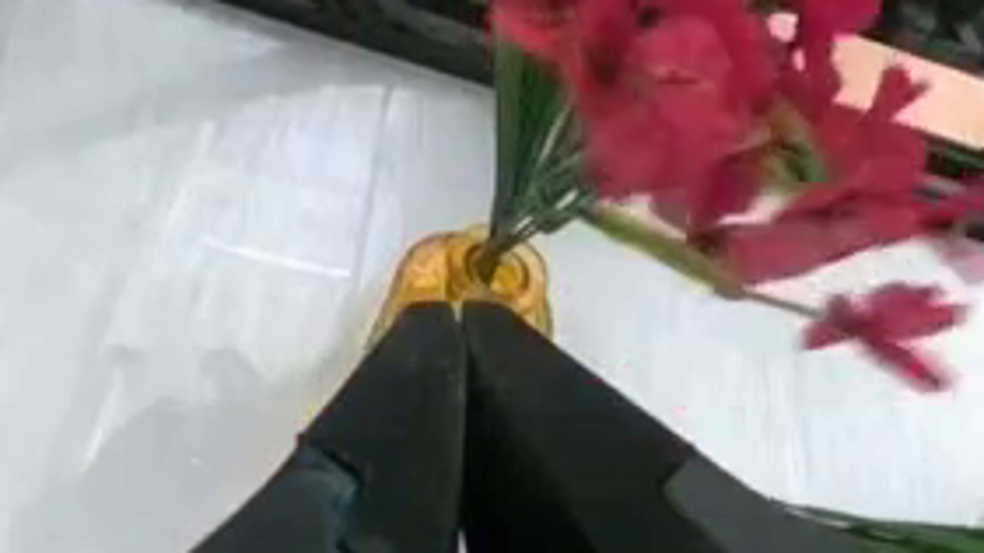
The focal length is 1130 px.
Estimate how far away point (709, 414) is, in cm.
58.8
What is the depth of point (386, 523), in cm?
6.2
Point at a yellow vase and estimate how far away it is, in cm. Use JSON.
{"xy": [432, 278], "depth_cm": 48.0}
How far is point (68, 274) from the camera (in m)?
0.521
